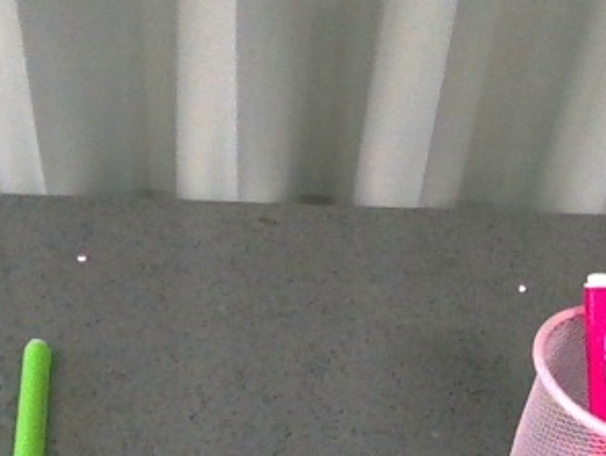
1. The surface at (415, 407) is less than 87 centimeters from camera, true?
yes
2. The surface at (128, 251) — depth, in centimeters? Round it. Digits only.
59
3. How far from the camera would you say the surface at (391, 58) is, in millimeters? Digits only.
605
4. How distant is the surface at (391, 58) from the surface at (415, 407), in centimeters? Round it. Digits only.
26
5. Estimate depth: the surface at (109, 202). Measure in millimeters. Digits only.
644
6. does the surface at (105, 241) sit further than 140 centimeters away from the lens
no
